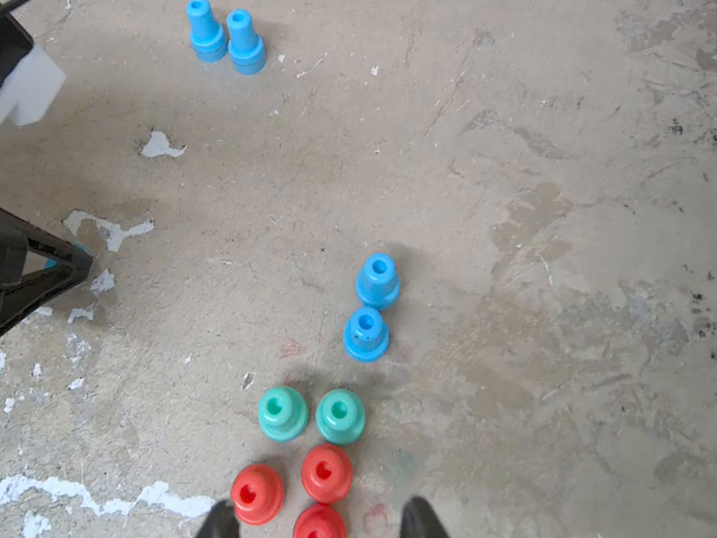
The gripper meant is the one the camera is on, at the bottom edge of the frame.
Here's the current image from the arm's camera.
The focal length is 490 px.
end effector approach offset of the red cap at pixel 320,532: 8 centimetres
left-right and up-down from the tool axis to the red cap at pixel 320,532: right: 0 centimetres, then down: 12 centimetres
